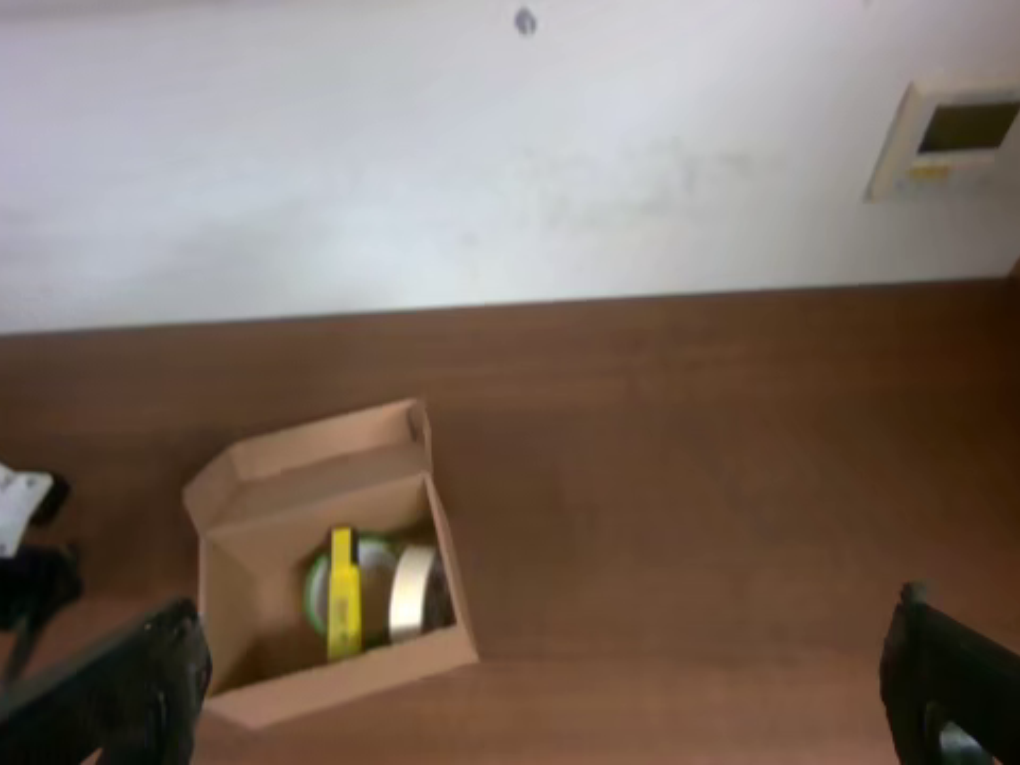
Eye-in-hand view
physical length of the pale tape roll @ (x=421, y=608) (cm) = 6.5
the pale tape roll @ (x=421, y=608) grip opening (cm) = 4.4
the pale tape roll @ (x=421, y=608) range from camera (cm) = 53.3
